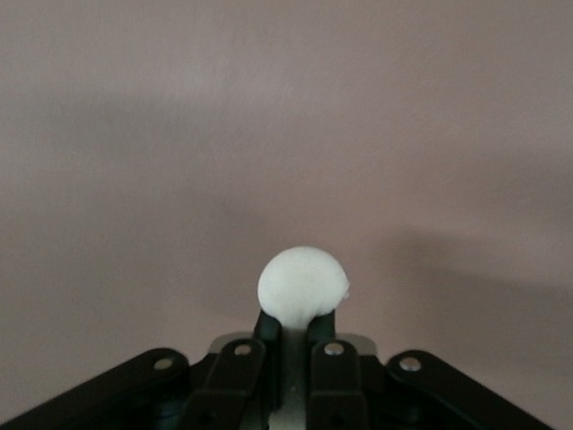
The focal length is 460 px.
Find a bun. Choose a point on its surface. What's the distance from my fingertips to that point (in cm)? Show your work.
Where the fingertips would meet: pixel (299, 333), depth: about 16.4 cm
Bun: pixel (302, 283), depth: about 14.1 cm
Ahead = object depth - fingertip depth = 14.1 - 16.4 = -2.3 cm
Right of the fingertips: about 0.2 cm
Down from the fingertips: about -2.4 cm
Straight-line distance = sqrt(ahead^2 + right^2 + down^2) = sqrt((-2.3)^2 + 0.2^2 + (-2.4)^2) = 3.3 cm
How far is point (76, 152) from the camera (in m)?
0.268
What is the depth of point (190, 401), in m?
0.090
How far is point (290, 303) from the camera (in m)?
0.138
